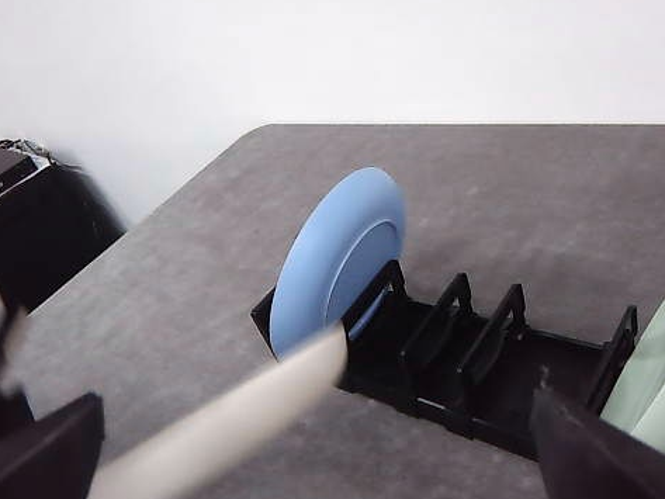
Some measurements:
Say whether point (170, 294) sits closer to the lens than point (33, 93) does.
[A] Yes
[B] No
[A] Yes
depth of point (304, 366)
[A] 35.2 centimetres
[B] 279.1 centimetres
[C] 140.0 centimetres
[D] 70.2 centimetres
[A] 35.2 centimetres
Point (220, 75) and point (477, 221): which one is nearer to the camera?
[A] point (477, 221)
[B] point (220, 75)
[A] point (477, 221)
How far is it from point (33, 93) over to point (170, 294)?
[A] 114.5 centimetres
[B] 186.2 centimetres
[A] 114.5 centimetres
